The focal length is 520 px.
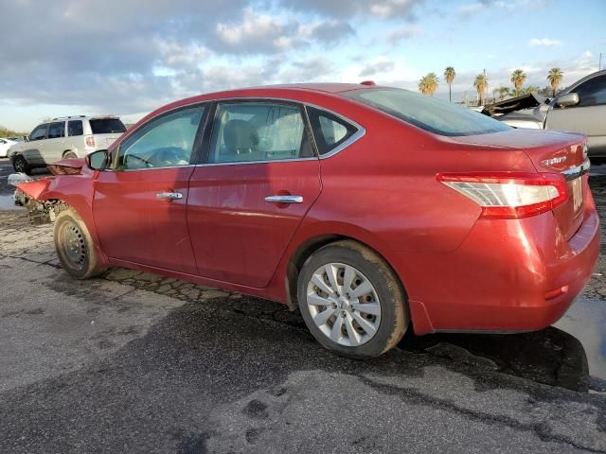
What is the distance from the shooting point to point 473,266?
8.42ft

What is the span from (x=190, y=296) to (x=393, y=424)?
240 centimetres

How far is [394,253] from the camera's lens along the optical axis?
9.05ft

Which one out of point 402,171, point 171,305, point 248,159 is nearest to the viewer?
point 402,171

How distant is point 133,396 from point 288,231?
1.27 meters

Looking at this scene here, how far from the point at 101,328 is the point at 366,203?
2245 mm

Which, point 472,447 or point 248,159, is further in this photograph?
point 248,159

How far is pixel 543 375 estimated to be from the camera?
111 inches

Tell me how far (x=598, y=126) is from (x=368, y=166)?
713cm

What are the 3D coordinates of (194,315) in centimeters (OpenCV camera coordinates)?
(-83, 68, 395)

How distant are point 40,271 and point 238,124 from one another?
3.16m

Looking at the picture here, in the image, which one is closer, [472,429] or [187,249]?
[472,429]

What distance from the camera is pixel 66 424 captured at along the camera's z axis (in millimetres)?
2596

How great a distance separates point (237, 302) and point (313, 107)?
178cm

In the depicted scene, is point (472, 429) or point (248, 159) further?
point (248, 159)

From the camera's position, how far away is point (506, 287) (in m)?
2.54

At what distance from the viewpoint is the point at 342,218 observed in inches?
113

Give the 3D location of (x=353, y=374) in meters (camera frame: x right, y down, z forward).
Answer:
(0.29, 0.84, 2.95)

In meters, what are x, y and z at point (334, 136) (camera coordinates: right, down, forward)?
(0.19, -0.53, 3.05)

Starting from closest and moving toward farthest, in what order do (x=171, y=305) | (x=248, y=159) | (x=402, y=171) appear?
(x=402, y=171) → (x=248, y=159) → (x=171, y=305)

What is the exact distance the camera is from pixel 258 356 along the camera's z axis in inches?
127

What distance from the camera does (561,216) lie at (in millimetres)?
2646

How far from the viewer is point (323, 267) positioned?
120 inches
